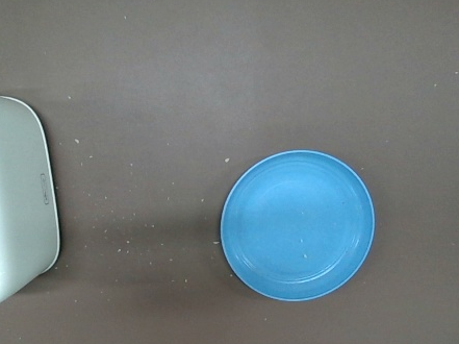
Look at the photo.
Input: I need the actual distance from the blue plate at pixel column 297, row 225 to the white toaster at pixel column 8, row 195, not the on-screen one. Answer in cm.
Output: About 35 centimetres, straight-line.
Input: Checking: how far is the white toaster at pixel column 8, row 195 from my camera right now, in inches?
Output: 16 inches from the camera.
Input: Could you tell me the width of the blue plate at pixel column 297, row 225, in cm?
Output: Approximately 20 centimetres.
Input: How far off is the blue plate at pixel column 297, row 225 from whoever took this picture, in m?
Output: I'd say 0.54 metres.
